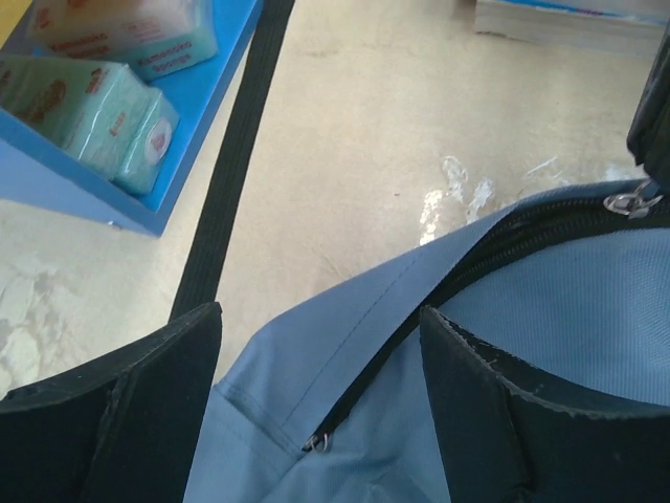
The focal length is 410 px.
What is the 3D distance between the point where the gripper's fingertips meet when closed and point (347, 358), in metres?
0.036

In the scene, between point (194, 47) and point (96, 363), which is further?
point (194, 47)

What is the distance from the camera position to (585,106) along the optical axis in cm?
24.8

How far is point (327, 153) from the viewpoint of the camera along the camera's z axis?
0.903ft

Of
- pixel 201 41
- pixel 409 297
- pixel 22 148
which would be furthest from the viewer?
pixel 201 41

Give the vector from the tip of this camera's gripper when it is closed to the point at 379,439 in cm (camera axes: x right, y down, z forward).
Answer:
(2.6, 6.1, 3.9)

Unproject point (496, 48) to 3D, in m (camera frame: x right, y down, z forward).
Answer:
(0.106, -0.141, 0.276)

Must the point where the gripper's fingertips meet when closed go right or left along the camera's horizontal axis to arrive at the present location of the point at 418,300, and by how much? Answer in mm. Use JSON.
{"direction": "right", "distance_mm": 38}

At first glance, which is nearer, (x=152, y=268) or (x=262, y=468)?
(x=262, y=468)

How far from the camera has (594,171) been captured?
0.233 metres

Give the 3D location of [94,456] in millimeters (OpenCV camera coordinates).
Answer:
(-44, 36, 72)

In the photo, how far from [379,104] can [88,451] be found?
0.261m

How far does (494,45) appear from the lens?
27.7cm

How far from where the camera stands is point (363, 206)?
0.256 m

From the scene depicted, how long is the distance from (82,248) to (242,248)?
12.5 centimetres

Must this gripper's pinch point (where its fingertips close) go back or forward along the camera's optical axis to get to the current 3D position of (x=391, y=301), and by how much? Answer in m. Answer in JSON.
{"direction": "forward", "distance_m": 0.021}

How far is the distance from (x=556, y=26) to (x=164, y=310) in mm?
309

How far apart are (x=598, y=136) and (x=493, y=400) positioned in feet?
0.735

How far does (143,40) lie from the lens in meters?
0.278

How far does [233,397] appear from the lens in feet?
0.646

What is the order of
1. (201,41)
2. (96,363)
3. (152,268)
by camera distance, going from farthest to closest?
(201,41) > (152,268) > (96,363)

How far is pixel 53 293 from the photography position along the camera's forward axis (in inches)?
11.10

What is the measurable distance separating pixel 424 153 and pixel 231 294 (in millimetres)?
151

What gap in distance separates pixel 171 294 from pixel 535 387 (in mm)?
234

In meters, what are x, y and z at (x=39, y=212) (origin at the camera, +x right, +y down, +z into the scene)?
(-0.232, -0.033, 0.310)

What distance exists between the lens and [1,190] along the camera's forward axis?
0.950 ft
